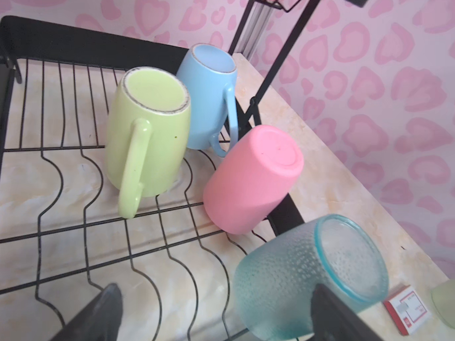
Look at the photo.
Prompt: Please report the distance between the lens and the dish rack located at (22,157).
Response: about 22.7 cm

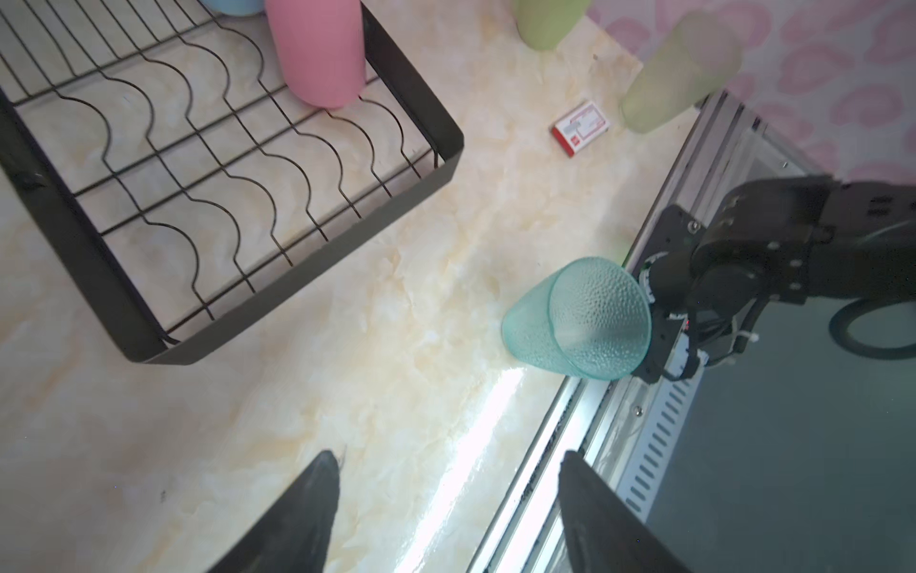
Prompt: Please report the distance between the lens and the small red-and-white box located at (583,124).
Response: about 38.6 cm

